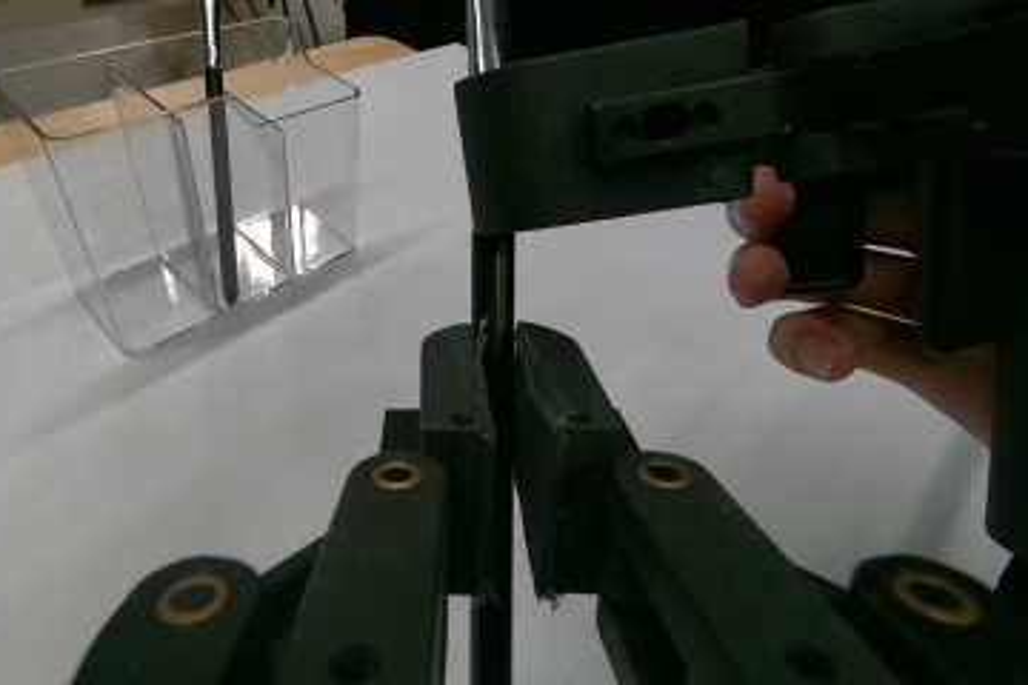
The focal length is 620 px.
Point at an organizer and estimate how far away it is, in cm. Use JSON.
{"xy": [118, 127], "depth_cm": 20.0}
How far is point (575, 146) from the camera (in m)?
0.07
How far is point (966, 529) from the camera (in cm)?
23.8
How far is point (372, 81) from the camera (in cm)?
48.7
